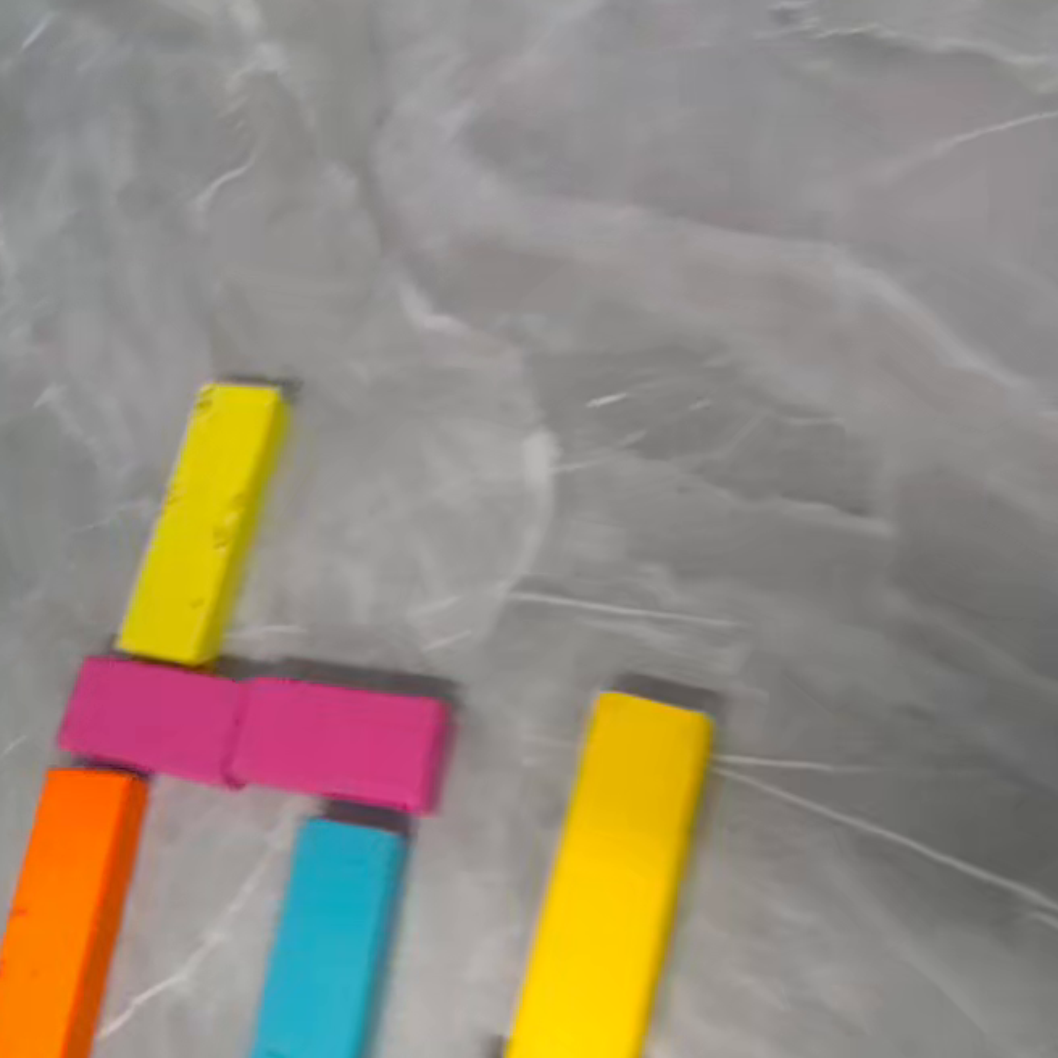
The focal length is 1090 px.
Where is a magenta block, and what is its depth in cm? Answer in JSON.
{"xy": [329, 741], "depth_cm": 30.5}
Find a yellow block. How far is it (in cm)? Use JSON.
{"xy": [233, 431], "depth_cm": 35.3}
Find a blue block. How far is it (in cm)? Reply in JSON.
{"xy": [329, 949], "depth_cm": 28.6}
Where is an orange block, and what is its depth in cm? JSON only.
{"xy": [39, 1023], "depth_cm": 30.2}
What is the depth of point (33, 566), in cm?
37.6
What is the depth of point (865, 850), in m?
0.268
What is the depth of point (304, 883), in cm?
29.4
